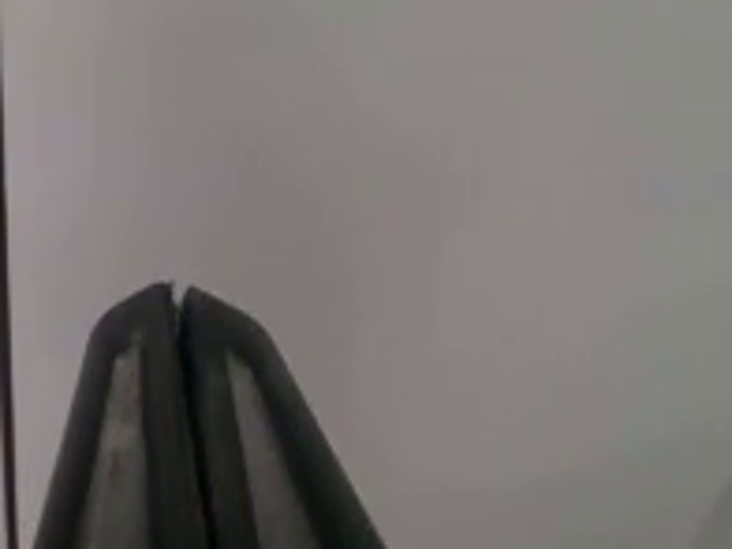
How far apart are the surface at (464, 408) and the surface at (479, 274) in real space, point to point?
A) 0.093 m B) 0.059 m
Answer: B
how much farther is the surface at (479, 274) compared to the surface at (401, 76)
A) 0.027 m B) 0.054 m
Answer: B
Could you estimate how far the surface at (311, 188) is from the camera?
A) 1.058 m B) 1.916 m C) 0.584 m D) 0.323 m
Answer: D
